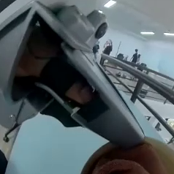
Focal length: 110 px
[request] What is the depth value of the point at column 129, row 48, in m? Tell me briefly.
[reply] The point at column 129, row 48 sits about 6.15 m away.
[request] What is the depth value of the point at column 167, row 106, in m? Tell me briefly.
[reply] The point at column 167, row 106 sits about 3.14 m away.
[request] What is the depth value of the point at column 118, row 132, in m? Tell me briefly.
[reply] The point at column 118, row 132 sits about 0.09 m away.
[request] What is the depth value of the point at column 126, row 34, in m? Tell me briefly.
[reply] The point at column 126, row 34 sits about 5.82 m away.
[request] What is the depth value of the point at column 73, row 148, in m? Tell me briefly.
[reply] The point at column 73, row 148 sits about 0.40 m away.
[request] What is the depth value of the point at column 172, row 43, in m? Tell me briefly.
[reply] The point at column 172, row 43 sits about 4.66 m away.
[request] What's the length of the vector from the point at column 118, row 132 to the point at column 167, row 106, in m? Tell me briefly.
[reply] I get 4.08 m.
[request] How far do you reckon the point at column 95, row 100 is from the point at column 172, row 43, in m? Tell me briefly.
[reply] roughly 6.50 m
